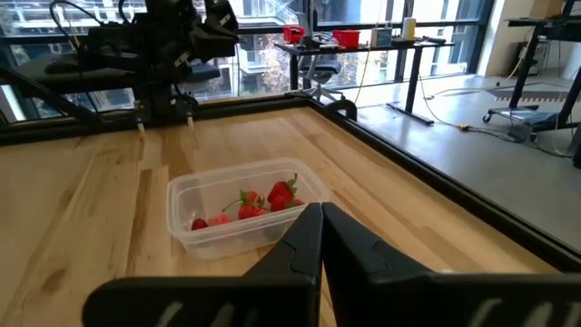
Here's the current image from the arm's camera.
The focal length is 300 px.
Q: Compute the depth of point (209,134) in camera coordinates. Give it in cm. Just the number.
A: 62.4
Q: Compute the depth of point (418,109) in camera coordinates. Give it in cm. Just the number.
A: 341.0
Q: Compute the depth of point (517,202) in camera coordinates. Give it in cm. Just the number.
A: 189.7
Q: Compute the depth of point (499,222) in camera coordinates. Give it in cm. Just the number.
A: 35.7
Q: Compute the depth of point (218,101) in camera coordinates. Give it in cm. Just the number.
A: 77.6
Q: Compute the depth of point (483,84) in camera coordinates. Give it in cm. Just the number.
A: 423.6
